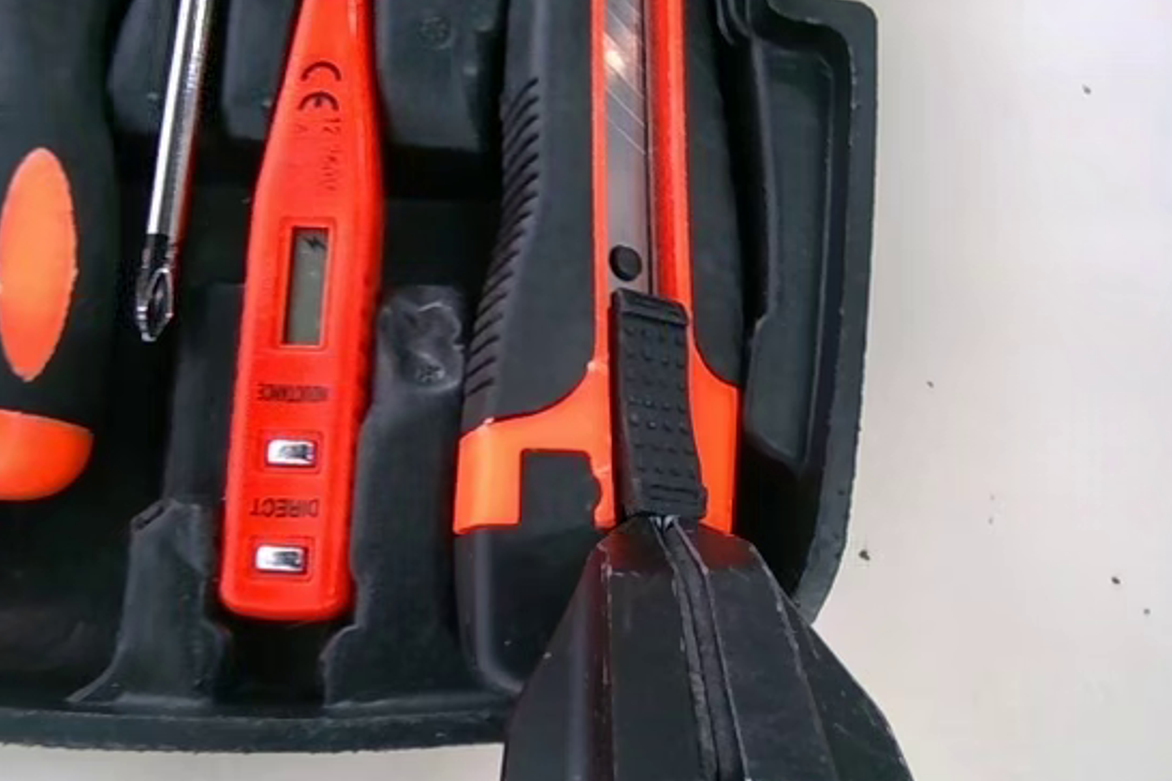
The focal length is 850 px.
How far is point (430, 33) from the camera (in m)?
0.12
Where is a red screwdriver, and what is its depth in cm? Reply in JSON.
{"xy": [297, 305], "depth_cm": 11.3}
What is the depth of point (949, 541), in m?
0.14
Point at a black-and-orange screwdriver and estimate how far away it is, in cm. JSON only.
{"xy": [5, 288], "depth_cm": 10.5}
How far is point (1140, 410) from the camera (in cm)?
14.9
